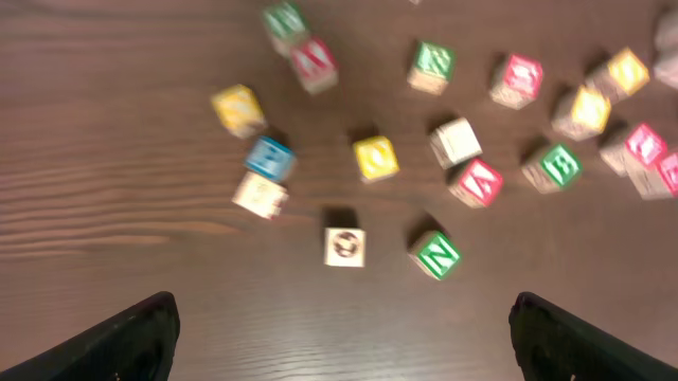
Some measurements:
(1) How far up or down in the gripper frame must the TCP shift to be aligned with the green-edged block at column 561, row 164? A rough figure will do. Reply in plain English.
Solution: Go 4 centimeters down.
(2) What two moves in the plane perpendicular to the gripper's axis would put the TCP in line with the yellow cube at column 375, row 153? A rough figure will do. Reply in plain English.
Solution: Move 3 centimeters to the right and 3 centimeters down.
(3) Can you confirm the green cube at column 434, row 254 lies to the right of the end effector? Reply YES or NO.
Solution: YES.
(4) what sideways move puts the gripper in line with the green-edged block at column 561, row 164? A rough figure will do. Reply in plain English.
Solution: Roughly 19 centimeters to the right.
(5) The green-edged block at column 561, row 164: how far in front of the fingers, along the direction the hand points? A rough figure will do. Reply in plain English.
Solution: Looks like 21 centimeters.
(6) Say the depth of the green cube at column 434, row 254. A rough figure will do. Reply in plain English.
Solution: About 29 centimeters.
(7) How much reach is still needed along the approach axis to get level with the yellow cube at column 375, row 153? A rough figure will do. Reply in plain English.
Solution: Estimated 21 centimeters.
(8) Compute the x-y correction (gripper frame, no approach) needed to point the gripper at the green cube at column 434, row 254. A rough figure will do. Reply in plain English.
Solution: Aligning the claw with the green cube at column 434, row 254 in the gripper frame takes 8 centimeters to the right and 10 centimeters down.
